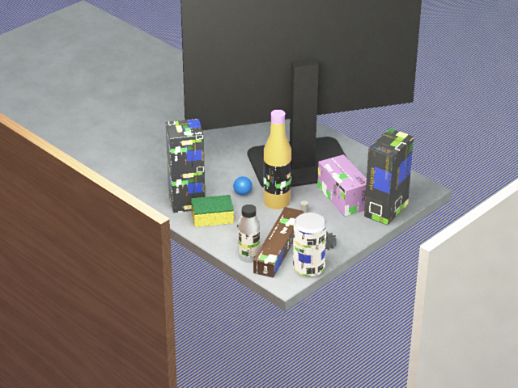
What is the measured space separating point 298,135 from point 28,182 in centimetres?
69.8

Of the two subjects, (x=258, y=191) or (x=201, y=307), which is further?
(x=201, y=307)

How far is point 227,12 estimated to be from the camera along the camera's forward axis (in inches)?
108.89

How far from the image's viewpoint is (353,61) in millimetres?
2916

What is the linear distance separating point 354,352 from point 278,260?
3.923 feet

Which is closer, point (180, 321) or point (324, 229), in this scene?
point (324, 229)

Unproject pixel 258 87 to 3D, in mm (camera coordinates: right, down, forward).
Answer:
(-1, -234, 2893)

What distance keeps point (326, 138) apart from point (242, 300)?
1050 mm

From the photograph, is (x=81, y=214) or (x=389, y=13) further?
(x=389, y=13)

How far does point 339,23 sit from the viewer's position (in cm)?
284.9

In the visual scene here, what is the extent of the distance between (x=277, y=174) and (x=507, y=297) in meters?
0.577

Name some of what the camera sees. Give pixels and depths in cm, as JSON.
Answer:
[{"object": "bottle", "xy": [248, 234], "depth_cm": 270.7}]

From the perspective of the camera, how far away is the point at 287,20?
2814 millimetres

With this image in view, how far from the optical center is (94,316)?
255.8cm

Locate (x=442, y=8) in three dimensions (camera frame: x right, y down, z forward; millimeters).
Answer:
(778, -789, 5591)

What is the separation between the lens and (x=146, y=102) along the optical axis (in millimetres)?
3266

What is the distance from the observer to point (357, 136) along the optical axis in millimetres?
4785

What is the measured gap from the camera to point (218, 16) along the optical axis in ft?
9.075
